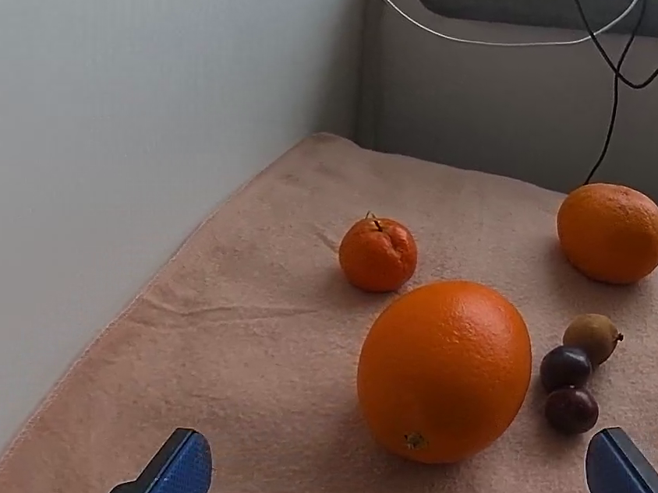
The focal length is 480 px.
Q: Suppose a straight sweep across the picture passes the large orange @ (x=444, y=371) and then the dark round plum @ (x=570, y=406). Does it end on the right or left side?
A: right
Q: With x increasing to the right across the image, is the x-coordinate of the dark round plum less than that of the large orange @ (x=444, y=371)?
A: no
